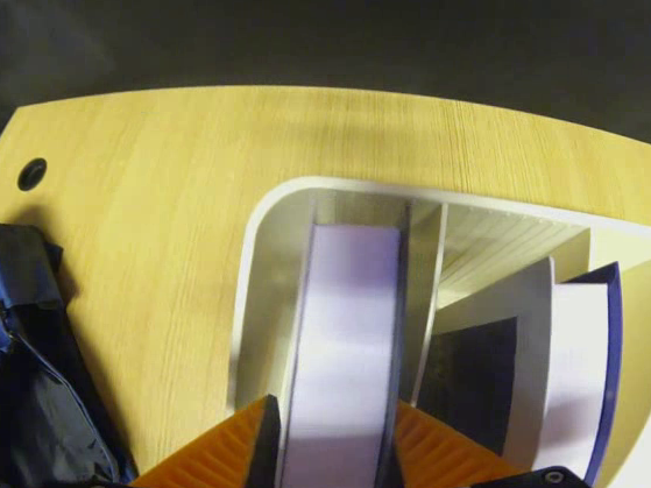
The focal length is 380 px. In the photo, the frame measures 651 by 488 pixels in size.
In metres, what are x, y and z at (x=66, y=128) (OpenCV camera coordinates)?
(-0.357, -0.182, 0.411)

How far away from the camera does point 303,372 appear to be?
11.0 centimetres

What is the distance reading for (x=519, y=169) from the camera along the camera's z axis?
0.379m

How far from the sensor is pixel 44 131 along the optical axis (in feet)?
1.353

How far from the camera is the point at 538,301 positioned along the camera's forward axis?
112 millimetres

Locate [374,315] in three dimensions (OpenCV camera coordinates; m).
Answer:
(0.016, 0.025, 0.117)

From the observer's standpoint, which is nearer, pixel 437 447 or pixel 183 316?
pixel 437 447

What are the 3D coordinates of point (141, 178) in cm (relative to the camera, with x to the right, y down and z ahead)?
(-20.8, -8.4, 38.6)

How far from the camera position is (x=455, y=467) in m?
0.086

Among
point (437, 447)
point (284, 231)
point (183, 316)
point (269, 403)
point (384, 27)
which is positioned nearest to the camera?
point (437, 447)

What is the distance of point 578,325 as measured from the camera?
98 millimetres

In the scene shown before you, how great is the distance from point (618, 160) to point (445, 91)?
271 mm

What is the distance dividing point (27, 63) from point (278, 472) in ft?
1.684

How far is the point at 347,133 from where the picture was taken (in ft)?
1.296

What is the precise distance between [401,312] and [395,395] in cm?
3.0

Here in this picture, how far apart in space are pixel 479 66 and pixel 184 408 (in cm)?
46.9

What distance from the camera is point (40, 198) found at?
15.08 inches

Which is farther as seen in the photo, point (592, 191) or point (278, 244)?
point (592, 191)

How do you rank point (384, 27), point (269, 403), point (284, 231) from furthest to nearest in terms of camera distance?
point (384, 27), point (284, 231), point (269, 403)

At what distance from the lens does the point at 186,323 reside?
1.108ft

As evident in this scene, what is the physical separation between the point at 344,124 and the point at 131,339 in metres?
0.344

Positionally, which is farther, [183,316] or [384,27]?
[183,316]

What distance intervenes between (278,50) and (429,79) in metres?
0.160
